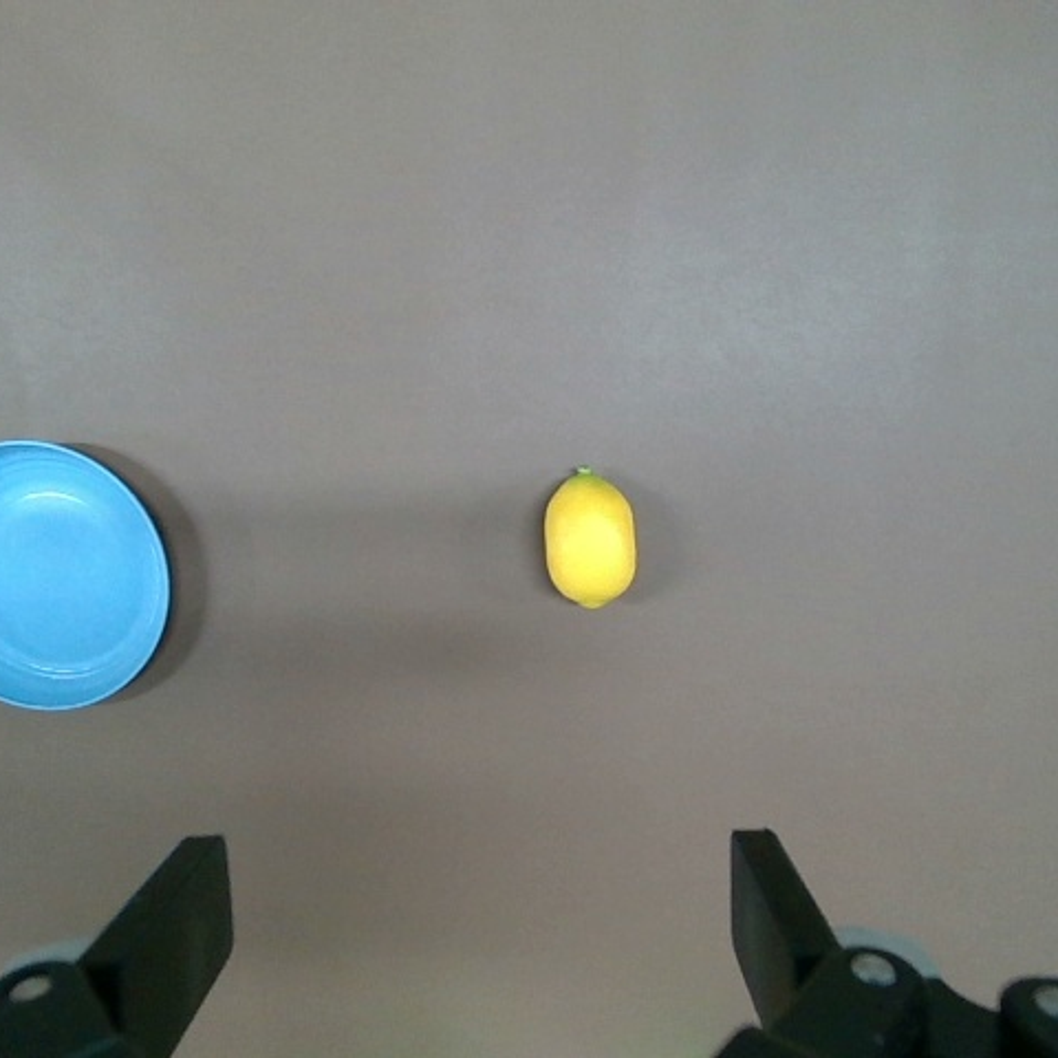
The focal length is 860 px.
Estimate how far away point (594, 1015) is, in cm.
65.3
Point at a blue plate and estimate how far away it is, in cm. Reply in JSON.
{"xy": [36, 556], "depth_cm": 62.1}
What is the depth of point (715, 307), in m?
0.57
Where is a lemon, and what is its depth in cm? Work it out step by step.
Location: (589, 530)
Edges: (590, 470), (590, 607)
Apparent size = 607 - 470 = 137 px
True size ≈ 8.9 cm
Distance from the camera = focal length * true size / apparent size = 860 * 8.9 / 137 = 55.9 cm
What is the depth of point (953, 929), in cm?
62.1
